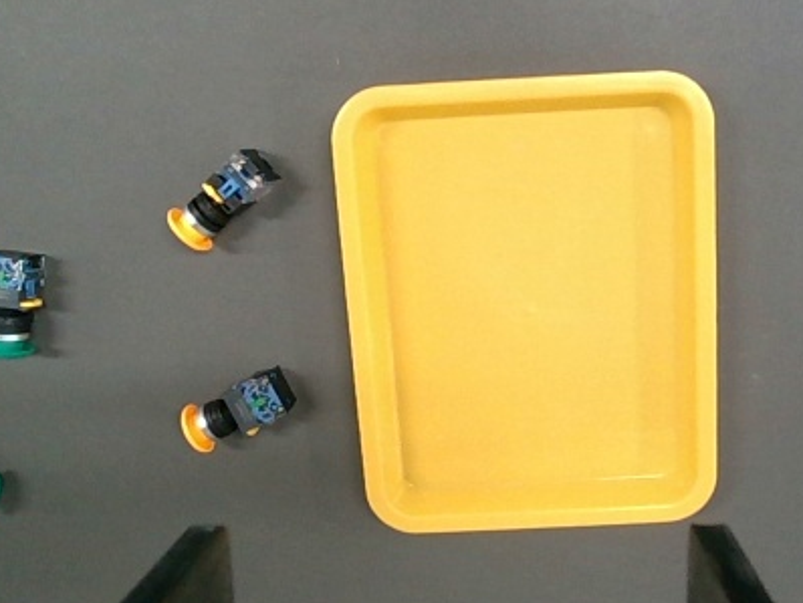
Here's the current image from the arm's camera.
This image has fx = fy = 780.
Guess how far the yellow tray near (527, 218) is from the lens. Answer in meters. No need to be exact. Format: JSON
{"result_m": 0.58}
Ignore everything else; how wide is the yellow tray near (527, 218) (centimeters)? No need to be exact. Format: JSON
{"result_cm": 26}
